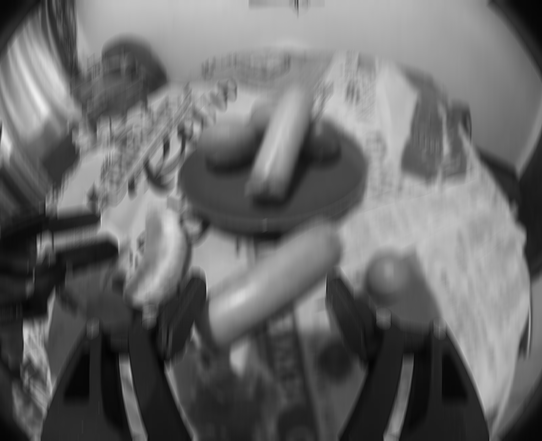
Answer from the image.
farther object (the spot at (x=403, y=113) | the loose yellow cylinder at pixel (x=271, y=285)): The spot at (x=403, y=113)
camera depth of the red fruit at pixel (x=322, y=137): 18 centimetres
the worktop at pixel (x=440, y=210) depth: 15 centimetres
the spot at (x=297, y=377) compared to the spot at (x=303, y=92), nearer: The spot at (x=297, y=377)
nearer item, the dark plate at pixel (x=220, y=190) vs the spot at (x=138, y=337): The spot at (x=138, y=337)
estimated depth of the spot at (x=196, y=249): 17 centimetres
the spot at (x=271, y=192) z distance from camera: 16 centimetres
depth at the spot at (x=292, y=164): 16 centimetres
